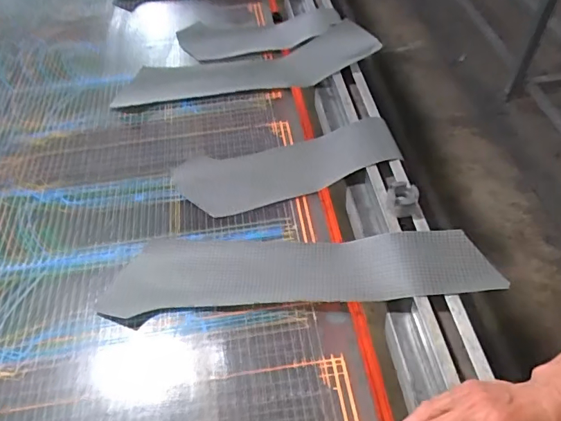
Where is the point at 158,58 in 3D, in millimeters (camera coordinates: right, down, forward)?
(-246, -306, 895)

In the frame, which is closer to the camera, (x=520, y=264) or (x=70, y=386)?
(x=70, y=386)

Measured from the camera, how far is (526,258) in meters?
1.383

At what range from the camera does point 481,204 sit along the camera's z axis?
152.4 centimetres

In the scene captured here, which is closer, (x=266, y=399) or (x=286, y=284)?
(x=266, y=399)

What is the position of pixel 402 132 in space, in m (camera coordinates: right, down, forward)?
(0.472, -0.301, 1.714)

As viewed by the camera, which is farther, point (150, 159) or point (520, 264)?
point (520, 264)

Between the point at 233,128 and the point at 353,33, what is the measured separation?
0.267 metres

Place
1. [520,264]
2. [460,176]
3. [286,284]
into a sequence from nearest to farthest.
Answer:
1. [286,284]
2. [520,264]
3. [460,176]

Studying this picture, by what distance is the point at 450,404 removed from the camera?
0.401m

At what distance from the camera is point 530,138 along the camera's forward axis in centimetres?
165.5

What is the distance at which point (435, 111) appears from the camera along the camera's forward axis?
180.4 centimetres

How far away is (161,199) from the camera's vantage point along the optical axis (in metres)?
0.640

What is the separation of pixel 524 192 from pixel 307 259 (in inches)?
49.63

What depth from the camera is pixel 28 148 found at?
727 mm

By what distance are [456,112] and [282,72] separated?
1.242 m

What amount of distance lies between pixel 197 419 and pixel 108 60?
0.706 meters

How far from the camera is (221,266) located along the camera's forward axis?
55.6 centimetres

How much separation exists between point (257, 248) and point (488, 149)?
53.64 inches

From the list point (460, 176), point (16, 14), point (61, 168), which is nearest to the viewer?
point (61, 168)

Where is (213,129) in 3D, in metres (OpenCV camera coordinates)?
(-0.110, -0.132, 0.728)

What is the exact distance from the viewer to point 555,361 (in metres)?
0.407

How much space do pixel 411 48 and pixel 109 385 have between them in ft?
6.643
